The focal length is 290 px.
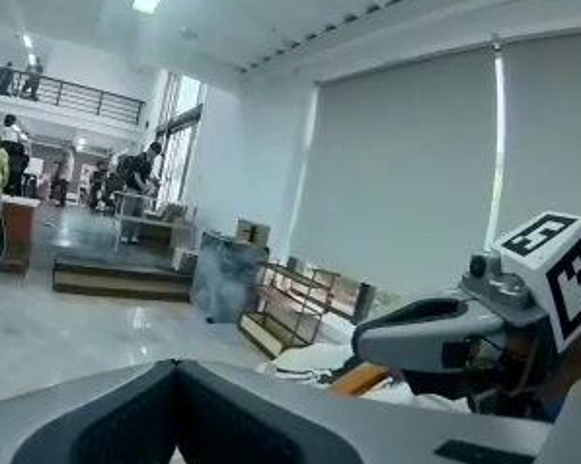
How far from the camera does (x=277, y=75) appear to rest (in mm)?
3272

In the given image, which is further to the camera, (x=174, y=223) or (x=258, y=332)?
(x=174, y=223)

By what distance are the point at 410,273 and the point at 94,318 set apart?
8.131ft

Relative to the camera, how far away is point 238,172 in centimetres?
368.7

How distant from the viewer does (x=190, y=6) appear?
7.413ft

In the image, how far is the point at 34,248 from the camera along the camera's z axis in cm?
241.9

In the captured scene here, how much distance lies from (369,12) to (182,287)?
129.36 inches

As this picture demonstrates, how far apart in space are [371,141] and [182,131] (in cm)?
321.2

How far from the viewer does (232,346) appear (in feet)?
7.878

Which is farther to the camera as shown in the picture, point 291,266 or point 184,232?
point 184,232

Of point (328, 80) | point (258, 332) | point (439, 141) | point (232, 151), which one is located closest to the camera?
point (439, 141)

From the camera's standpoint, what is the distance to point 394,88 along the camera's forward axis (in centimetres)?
247.9

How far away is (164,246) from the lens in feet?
13.913

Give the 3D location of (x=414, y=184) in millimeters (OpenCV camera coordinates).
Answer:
(954, -349, 2353)

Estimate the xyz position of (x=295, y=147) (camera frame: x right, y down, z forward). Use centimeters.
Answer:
(7.5, -86.2, 306.0)

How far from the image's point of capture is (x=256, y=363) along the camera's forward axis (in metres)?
2.231

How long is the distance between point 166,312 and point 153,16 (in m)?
3.059

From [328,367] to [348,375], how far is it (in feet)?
0.818

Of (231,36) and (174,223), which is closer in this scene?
(231,36)

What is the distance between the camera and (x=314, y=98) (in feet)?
10.164

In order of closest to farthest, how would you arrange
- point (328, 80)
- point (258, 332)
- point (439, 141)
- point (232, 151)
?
1. point (439, 141)
2. point (258, 332)
3. point (328, 80)
4. point (232, 151)

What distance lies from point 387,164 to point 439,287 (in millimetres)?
1022

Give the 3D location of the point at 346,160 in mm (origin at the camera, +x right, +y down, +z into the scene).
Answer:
(526, -643, 2820)
